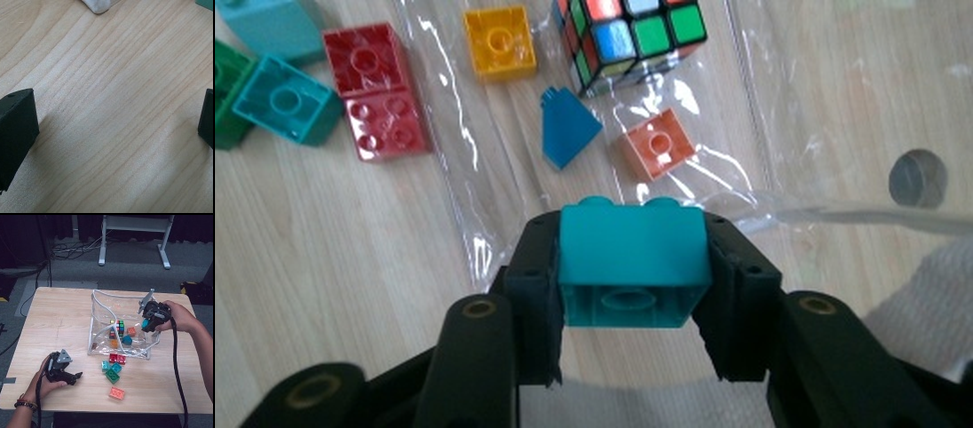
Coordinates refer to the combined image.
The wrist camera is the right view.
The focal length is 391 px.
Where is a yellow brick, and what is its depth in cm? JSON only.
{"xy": [499, 41], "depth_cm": 20.3}
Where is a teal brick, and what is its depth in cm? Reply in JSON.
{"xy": [633, 267], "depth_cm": 8.7}
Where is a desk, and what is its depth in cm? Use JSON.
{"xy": [320, 261], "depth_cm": 21.0}
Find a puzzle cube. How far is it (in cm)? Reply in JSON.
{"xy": [629, 33], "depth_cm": 17.5}
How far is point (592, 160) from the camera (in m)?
0.233
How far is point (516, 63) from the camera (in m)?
0.207
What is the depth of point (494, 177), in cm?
22.4
